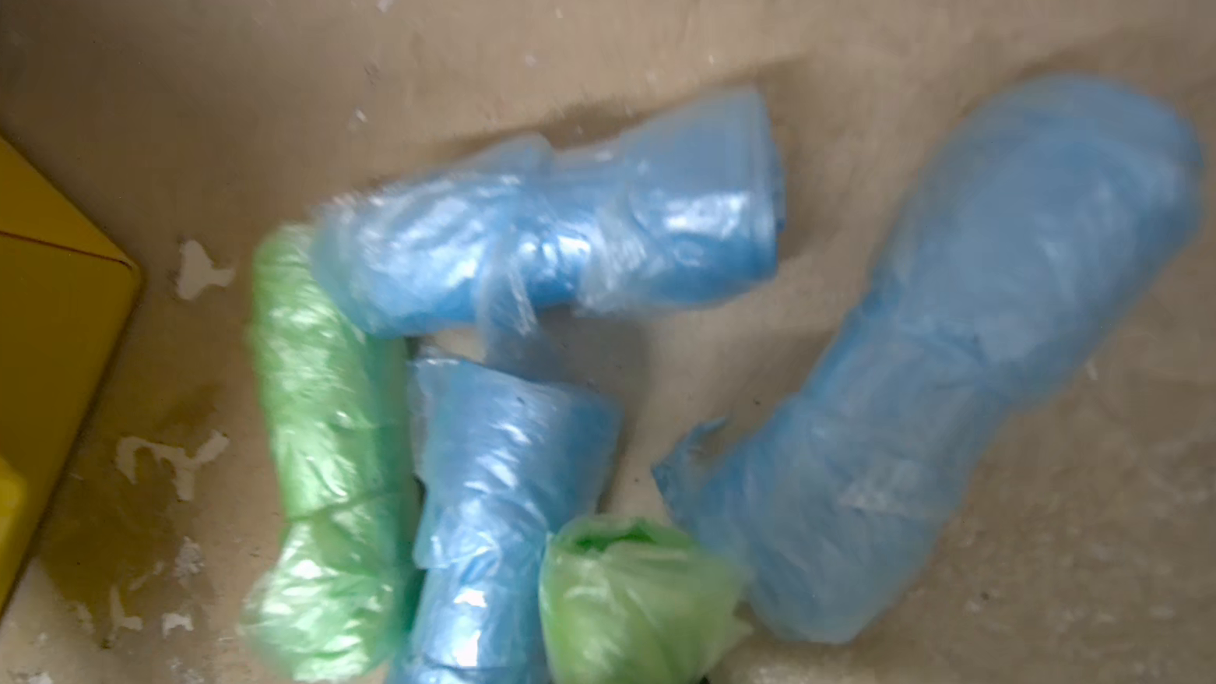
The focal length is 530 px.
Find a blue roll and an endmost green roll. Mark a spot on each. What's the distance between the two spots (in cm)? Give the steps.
Blue roll: at (648, 218), depth: about 10.4 cm
Endmost green roll: at (326, 617), depth: about 12.6 cm
Gap across the image: about 11.3 cm
Depth gap = 12.6 - 10.4 = 2.2 cm
Straight-line distance = sqrt(gap across the image^2 + depth gap^2) = sqrt(11.3^2 + 2.2^2) = 11.5 cm
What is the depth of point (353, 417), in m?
0.134
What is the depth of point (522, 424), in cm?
11.0
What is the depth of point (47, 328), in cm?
17.9
